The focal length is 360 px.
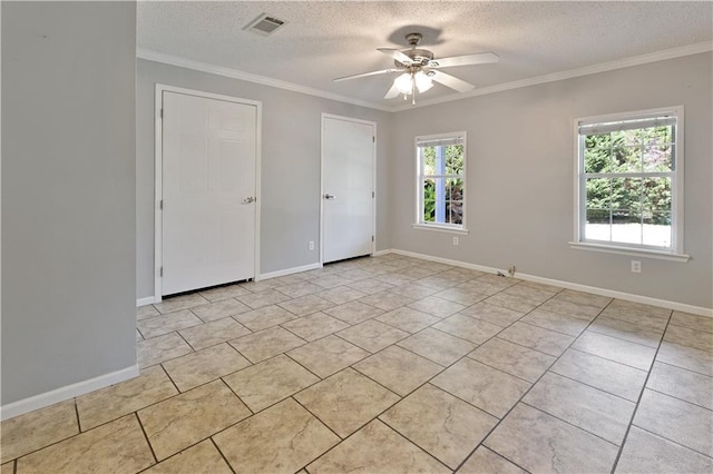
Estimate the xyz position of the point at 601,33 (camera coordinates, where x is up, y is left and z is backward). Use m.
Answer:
(1.66, -2.00, -2.93)

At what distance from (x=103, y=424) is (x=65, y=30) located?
201 cm

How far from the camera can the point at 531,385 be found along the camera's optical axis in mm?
2105

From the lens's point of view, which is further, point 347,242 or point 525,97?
point 347,242

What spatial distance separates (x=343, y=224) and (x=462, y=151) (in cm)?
198

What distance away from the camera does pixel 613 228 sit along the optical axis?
12.4ft

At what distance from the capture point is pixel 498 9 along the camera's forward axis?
253 centimetres

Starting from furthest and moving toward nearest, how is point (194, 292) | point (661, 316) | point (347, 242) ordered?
point (347, 242) > point (194, 292) > point (661, 316)

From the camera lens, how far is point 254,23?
2785 mm

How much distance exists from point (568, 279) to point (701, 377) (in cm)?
195

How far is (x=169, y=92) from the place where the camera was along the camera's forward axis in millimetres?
3527

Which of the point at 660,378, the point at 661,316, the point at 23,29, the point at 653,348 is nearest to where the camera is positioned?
the point at 23,29

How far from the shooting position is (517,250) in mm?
4500

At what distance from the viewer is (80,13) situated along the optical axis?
74.4 inches

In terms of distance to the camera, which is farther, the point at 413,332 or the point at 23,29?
the point at 413,332

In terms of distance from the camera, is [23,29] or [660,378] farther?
[660,378]

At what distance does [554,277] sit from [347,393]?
325cm

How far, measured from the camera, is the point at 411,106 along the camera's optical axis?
552 centimetres

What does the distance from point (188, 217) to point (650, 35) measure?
4498 millimetres

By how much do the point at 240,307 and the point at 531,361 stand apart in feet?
8.23

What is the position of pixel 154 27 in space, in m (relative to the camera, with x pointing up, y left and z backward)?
(1.68, 1.62, -2.87)

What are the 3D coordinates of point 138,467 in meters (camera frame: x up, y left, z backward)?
(-0.94, 0.89, -1.46)

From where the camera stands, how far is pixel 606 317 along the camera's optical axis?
3199 millimetres
